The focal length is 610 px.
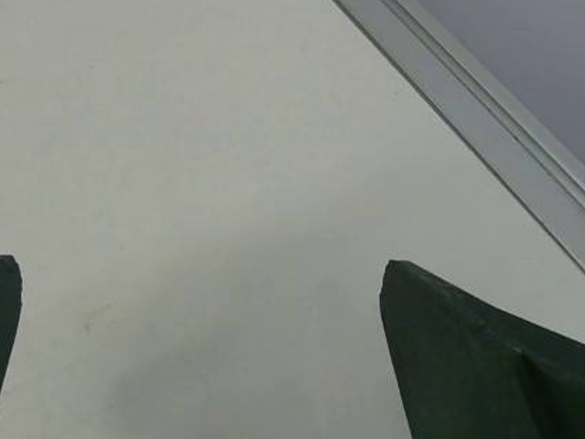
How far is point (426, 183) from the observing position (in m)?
0.281

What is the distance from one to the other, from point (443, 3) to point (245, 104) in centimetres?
14.2

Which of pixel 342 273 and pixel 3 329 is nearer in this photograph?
pixel 3 329

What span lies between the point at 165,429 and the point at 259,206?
0.328 feet

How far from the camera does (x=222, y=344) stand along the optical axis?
234mm

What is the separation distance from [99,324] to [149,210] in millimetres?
54

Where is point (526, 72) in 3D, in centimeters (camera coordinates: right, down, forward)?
(11.9, -7.6, 32.6)

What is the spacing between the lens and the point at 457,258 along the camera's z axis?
0.866ft

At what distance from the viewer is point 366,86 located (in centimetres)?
30.6

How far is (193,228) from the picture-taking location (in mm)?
257

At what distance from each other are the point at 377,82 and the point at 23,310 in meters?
0.197

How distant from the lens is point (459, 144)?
293 mm

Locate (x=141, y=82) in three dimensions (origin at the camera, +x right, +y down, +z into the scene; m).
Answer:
(-0.075, -0.068, 0.295)

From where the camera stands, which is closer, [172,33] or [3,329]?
[3,329]

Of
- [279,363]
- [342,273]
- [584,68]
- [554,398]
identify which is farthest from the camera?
[584,68]

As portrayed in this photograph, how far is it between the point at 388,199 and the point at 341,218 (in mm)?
24

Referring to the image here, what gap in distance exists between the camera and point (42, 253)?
0.799ft

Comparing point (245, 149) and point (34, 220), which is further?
point (245, 149)

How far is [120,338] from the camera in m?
0.230

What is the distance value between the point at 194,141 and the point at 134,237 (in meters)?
0.056

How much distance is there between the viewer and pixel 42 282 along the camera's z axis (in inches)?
9.35

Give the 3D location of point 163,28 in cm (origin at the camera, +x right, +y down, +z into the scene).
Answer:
(-6.8, -10.1, 31.4)

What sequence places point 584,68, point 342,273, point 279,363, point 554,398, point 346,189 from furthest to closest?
point 584,68
point 346,189
point 342,273
point 279,363
point 554,398
